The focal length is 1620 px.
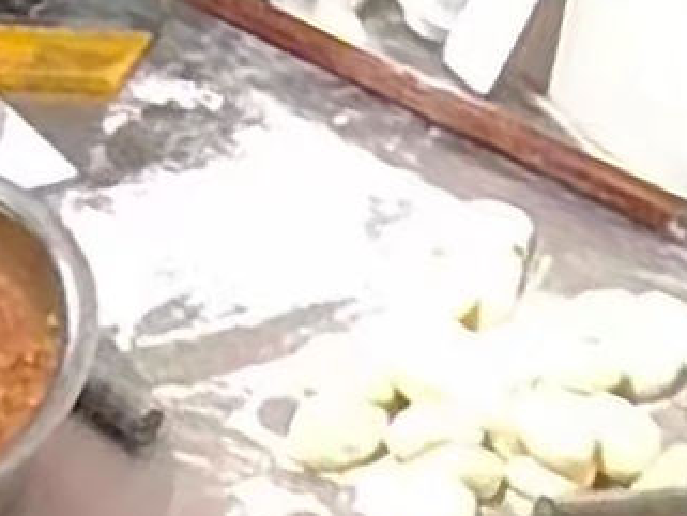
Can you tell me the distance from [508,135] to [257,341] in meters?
0.34

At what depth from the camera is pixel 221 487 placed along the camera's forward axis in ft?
3.42

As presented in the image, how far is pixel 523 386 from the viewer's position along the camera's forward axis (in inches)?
43.23

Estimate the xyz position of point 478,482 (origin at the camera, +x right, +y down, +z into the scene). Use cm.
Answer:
(8.5, 14.1, 103.1)

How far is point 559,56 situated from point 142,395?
56.2cm

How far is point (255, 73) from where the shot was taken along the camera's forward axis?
1.45 meters

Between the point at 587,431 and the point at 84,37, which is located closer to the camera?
the point at 587,431

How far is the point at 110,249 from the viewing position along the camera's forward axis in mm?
1224

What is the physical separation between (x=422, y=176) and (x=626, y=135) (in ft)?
0.61

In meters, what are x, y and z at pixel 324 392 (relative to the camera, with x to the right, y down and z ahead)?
(-0.013, 0.091, 1.099)

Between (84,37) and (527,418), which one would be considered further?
(84,37)

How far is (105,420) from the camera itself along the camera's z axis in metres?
1.05

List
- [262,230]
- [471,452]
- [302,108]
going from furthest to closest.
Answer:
[302,108]
[262,230]
[471,452]

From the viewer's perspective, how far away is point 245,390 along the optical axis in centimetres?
111.1

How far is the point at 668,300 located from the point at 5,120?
557mm

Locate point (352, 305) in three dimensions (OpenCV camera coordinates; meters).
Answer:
(0.006, 0.034, 1.187)

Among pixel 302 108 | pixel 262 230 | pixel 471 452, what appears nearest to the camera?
pixel 471 452

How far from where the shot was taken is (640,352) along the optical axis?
1160 mm

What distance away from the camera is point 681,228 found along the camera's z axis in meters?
1.30

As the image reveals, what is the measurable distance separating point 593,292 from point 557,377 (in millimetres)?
124

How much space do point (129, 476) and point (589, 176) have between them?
1.627 feet

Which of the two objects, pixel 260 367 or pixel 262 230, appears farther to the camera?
pixel 262 230

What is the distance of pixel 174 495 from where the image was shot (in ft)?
3.46
